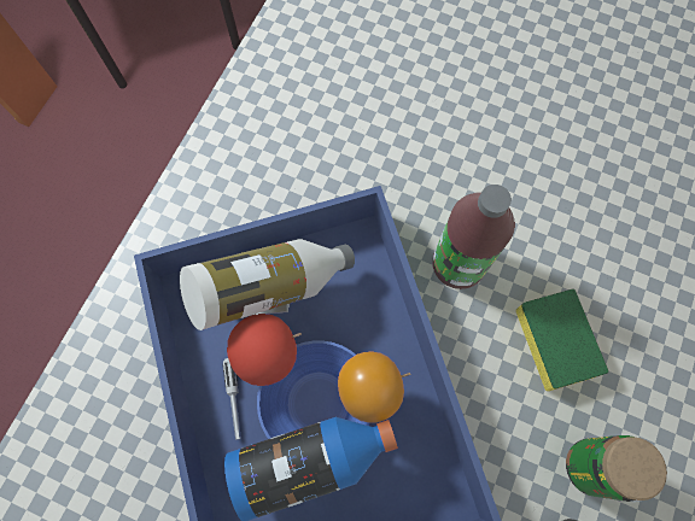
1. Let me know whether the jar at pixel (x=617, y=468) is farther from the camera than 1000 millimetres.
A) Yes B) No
B
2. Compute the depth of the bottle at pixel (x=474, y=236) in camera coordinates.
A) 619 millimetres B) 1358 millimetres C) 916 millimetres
A
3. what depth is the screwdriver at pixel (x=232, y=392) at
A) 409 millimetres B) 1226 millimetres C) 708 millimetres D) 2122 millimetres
C
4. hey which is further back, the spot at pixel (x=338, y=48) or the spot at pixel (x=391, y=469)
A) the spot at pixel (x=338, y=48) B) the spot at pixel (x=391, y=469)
A
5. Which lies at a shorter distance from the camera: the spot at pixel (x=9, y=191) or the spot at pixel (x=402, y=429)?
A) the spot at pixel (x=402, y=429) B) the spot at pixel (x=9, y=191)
A
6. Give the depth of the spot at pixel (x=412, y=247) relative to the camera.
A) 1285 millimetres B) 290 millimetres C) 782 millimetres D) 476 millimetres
C
